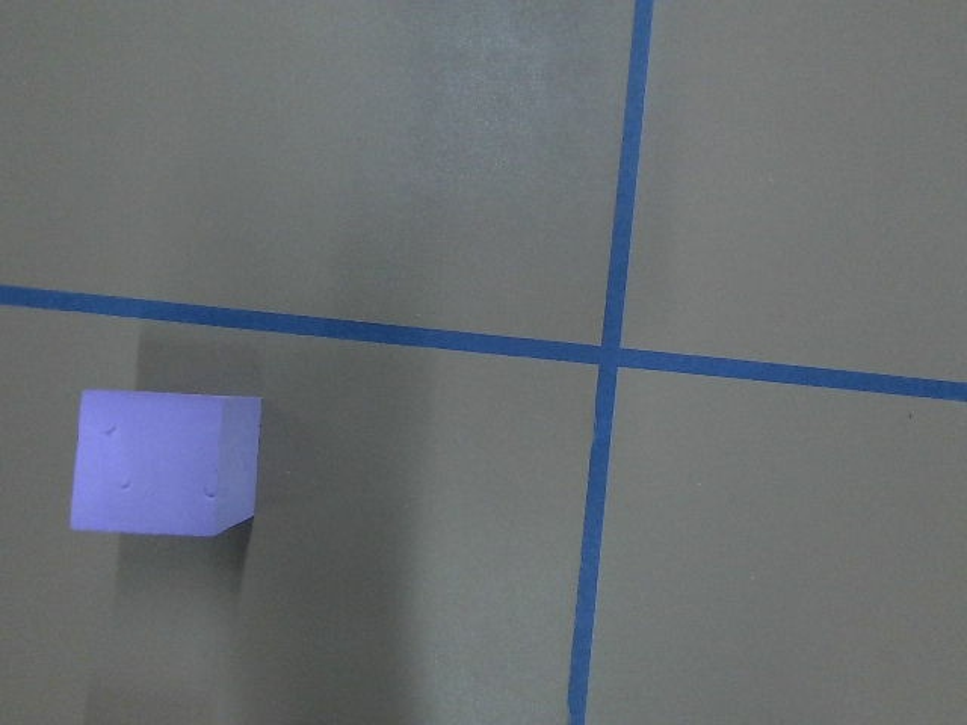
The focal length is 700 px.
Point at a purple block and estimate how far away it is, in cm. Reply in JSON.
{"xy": [162, 462], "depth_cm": 30.0}
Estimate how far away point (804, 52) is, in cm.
38.2
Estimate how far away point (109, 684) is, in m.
0.352
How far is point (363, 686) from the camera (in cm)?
35.6
